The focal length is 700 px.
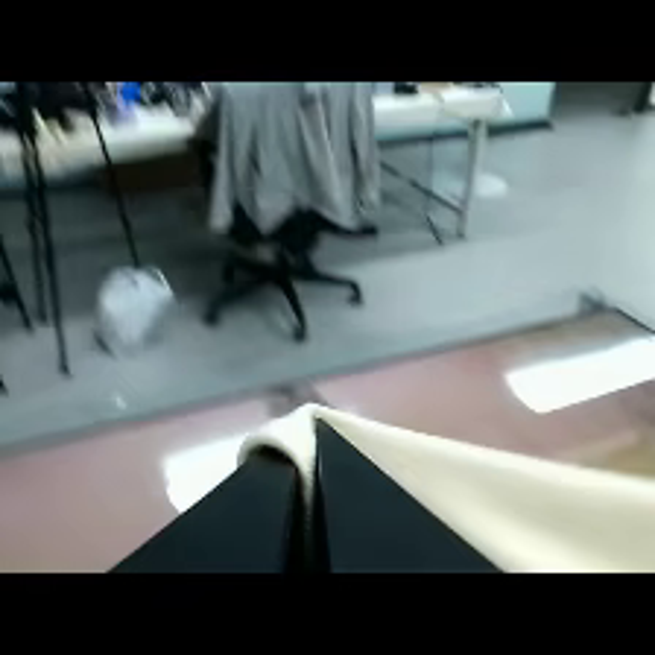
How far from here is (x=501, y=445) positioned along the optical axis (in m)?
1.081

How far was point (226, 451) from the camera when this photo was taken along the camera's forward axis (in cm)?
106.5

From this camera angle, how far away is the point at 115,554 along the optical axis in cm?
89.6

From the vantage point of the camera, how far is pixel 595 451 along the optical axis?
107.4 centimetres
